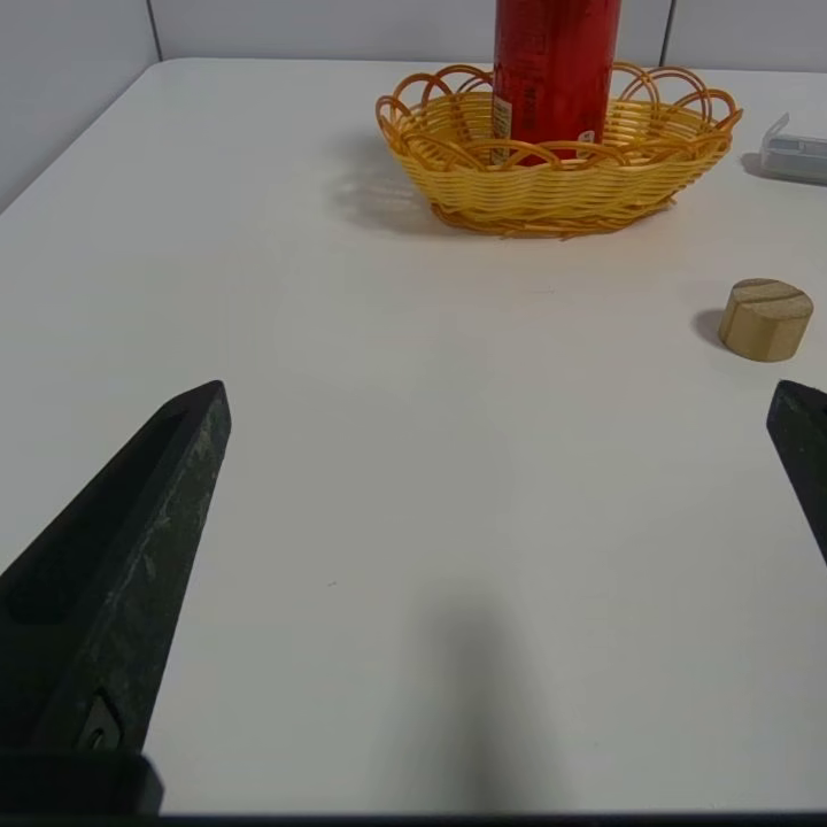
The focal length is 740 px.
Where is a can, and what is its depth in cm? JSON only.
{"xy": [557, 69], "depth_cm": 35.1}
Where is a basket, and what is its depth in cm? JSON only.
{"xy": [559, 179], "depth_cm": 33.9}
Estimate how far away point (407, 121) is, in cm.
38.0
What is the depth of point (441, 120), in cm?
39.8
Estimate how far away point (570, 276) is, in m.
0.344
